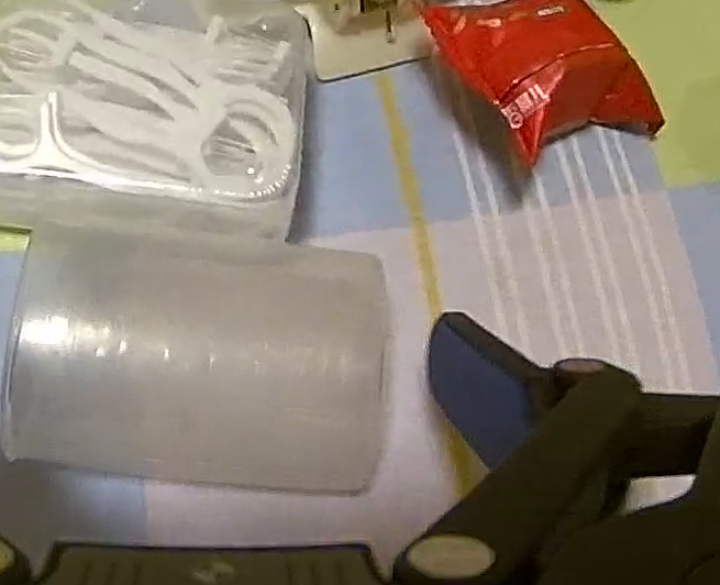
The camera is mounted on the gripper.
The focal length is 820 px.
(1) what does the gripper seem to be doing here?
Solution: it seems to be reaching over a cloth-covered table towards the things on it, maybe to pick one up.
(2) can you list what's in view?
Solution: there's a clear box of white plastic picks, a cloudy see-through container, a shiny red packet, a patterned cloth and part of a black gripper.
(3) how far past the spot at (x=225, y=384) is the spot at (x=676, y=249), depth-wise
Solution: 70mm
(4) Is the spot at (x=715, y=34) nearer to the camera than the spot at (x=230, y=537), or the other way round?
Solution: the spot at (x=230, y=537)
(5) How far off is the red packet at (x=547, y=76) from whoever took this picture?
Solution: 190mm
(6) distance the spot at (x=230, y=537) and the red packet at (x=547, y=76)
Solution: 128mm
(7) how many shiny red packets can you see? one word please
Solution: one
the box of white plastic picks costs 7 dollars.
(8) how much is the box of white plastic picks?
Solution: 7 dollars
